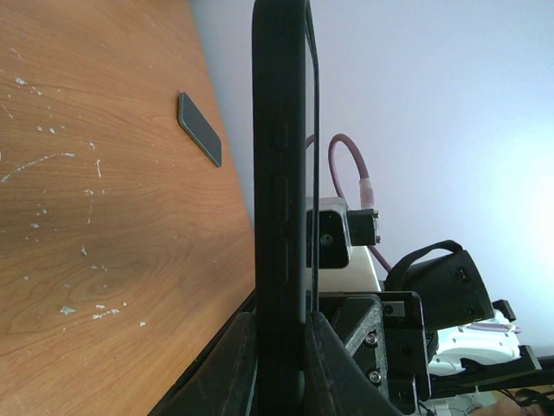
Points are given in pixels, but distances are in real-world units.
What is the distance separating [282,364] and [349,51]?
764 mm

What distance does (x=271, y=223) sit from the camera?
7.5cm

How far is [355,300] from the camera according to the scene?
0.202m

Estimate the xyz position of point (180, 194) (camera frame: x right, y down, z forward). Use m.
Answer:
(-0.136, -0.021, 0.493)

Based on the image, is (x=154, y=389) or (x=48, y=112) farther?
(x=154, y=389)

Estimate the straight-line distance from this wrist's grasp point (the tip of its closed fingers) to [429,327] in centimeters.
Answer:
21.8

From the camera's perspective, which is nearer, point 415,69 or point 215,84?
point 415,69

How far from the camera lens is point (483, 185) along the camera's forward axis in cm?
68.9

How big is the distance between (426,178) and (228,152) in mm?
426

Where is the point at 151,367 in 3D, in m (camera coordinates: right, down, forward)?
(-0.125, 0.161, 0.343)

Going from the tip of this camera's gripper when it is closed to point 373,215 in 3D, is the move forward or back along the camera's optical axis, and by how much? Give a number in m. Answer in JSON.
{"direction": "forward", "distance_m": 0.114}

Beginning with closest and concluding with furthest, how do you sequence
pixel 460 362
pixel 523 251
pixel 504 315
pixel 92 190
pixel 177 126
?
pixel 92 190, pixel 460 362, pixel 504 315, pixel 177 126, pixel 523 251

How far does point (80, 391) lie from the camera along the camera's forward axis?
0.853ft

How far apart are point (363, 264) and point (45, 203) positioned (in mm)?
254

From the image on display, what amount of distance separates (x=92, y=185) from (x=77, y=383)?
17.4cm

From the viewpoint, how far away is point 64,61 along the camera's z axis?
333 millimetres

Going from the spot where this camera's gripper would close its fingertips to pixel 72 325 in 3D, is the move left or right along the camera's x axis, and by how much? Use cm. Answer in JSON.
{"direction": "left", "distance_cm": 16.3}

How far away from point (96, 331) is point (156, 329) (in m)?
0.083

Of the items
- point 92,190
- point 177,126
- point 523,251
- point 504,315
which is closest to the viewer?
point 92,190

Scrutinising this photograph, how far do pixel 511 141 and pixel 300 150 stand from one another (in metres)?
0.768

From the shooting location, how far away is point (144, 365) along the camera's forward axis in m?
0.334

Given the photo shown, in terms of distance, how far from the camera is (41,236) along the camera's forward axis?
0.263m

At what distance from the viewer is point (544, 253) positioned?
0.676 m

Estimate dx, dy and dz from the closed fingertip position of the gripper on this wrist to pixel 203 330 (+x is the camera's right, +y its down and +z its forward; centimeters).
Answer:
(-9.7, 13.0, 36.4)

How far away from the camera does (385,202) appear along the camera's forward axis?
735 millimetres

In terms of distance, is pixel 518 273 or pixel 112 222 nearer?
pixel 112 222

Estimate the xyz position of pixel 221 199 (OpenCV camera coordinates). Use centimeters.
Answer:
(-9.9, -1.7, 63.5)
